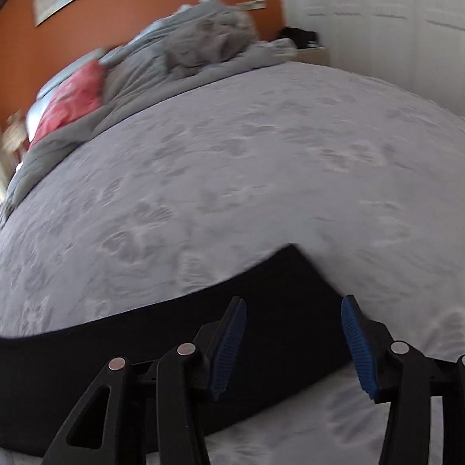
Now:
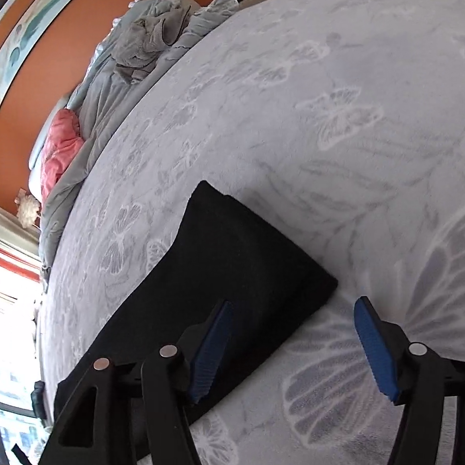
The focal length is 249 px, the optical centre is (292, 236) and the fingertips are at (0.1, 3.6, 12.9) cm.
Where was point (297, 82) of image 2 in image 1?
[358, 178]
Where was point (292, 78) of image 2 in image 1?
[354, 173]
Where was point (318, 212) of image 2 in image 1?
[367, 288]
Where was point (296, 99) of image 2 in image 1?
[357, 194]
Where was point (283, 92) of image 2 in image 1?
[346, 182]
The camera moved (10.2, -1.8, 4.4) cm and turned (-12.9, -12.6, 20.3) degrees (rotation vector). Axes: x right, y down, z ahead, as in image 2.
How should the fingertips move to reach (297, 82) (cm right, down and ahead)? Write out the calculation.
Same point in image 1: (358, 178)
Lens distortion: noticeable, but triangulation still works here
Corrected for the turn = (358, 178) rotated by (12.9, 12.6, -20.3) degrees = (389, 73)
Parallax in x = 389 - 297 = 92 px
Pixels from centre = 389 - 292 = 97 px
Depth = (focal length · move right - pixels from centre · move ahead) / parallax = (249 · 10.2 - 97 · 4.4) / 92 = (2539.8 - 426.8) / 92 = 2113 / 92 = 23.0 cm
Right of the camera ≈ 0.5 cm
Down from the camera ≈ -16.6 cm
From the fingertips = (right, down, depth) - fingertips = (0.5, -16.6, 23.0) - (0.1, 3.6, 12.9) = (0.4, -20.2, 10.1) cm
If I closed now, would that point be between the fingertips? no
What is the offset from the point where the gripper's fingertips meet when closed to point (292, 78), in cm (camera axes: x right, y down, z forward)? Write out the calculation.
Same point in image 1: (354, 173)
Lens distortion: noticeable, but triangulation still works here
Corrected for the turn = (354, 173) rotated by (12.9, 12.6, -20.3) degrees = (383, 69)
Parallax in x = 383 - 292 = 91 px
Pixels from centre = 383 - 292 = 91 px
Depth = (focal length · move right - pixels from centre · move ahead) / parallax = (249 · 10.2 - 91 · 4.4) / 91 = (2539.8 - 400.4) / 91 = 2139.4 / 91 = 23.5 cm
Right of the camera ≈ 0.0 cm
Down from the camera ≈ -17.4 cm
From the fingertips = (right, down, depth) - fingertips = (0.0, -17.4, 23.5) - (0.1, 3.6, 12.9) = (-0.1, -21.0, 10.6) cm
If I closed now, would that point be between the fingertips? no
